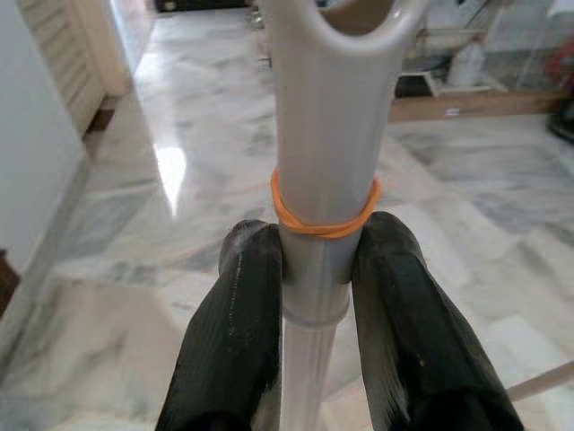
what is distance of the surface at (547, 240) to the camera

around 110.8 centimeters

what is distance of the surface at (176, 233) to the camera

around 114.1 centimeters

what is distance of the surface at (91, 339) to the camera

around 87.8 centimeters

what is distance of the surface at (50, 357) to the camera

around 85.2 centimeters

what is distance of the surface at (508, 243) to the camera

around 109.8 centimeters

